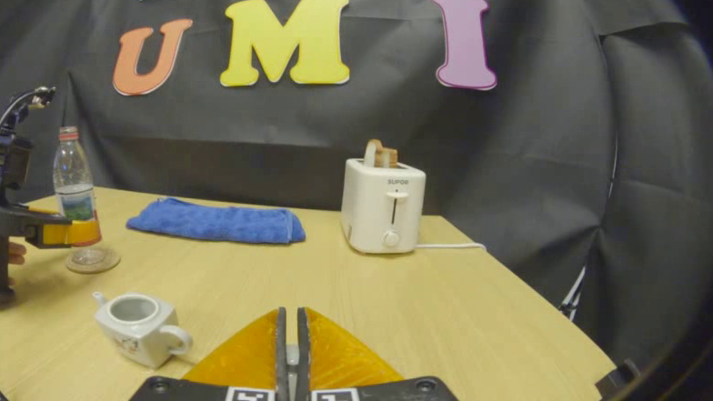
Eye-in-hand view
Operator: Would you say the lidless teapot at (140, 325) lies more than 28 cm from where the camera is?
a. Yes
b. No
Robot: b
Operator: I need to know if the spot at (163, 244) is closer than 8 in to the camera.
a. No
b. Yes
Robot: a
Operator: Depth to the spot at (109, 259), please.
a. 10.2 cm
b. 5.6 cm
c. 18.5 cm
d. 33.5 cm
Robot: d
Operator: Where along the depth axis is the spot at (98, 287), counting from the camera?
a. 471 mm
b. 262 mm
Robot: b
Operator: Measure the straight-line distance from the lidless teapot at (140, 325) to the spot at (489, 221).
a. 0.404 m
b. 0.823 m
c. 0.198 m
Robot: b
